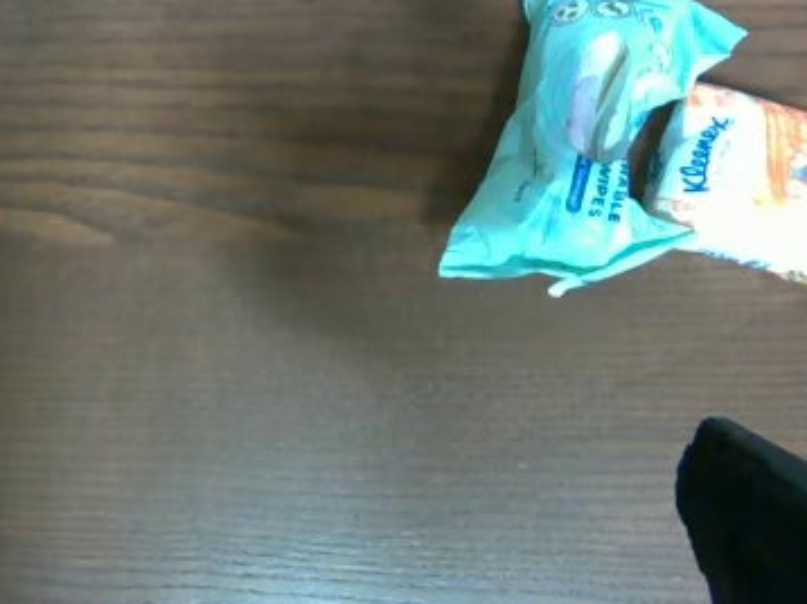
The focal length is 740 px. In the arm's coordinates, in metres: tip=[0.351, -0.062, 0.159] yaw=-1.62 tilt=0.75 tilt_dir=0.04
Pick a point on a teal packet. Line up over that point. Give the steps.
Teal packet: pixel (553, 221)
Spot straight below the gripper: (355, 435)
Gap right in the image ~ 0.063 m
Gap up in the image ~ 0.064 m
Image right, in the arm's axes = (cos(yaw), sin(yaw)) = (cos(-1.62), sin(-1.62)) = (-0.049, -0.999)
Image up, in the arm's axes = (-sin(yaw), cos(yaw)) = (0.999, -0.049)
Move = gap right * image right + gap up * image up = 0.063 * (-0.049, -0.999) + 0.064 * (0.999, -0.049) = (0.061, -0.066) m
Target = tip + move = (0.351, -0.062) + (0.061, -0.066) = (0.412, -0.128) m
Distance to move = sqrt(0.061**2 + (-0.066)**2) = 0.090 m
Already lined up (within 0.02 m)? 0.090 >= 0.02, so no
